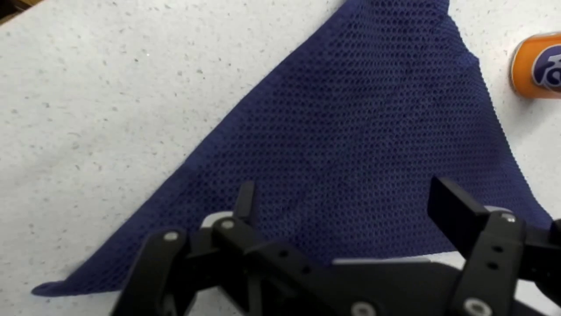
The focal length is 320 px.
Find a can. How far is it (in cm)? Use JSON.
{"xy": [536, 58], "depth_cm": 26.7}
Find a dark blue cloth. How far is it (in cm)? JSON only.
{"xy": [367, 117], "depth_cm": 25.0}
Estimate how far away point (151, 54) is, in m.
0.194
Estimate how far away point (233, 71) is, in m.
0.212
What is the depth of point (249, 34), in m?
0.210
